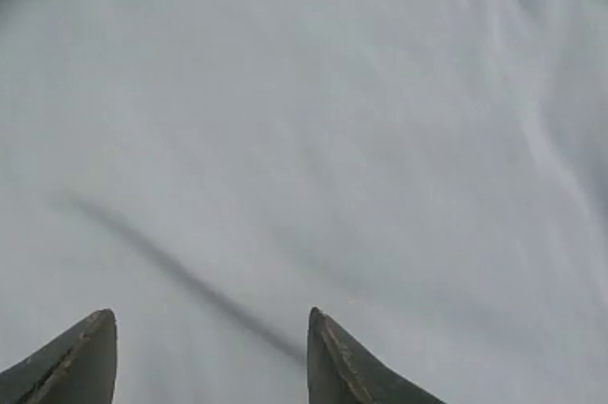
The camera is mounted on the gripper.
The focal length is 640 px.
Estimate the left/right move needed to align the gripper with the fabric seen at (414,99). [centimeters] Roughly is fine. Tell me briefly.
Maybe 9 centimeters right.
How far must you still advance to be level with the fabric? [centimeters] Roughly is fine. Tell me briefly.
17 centimeters or so.
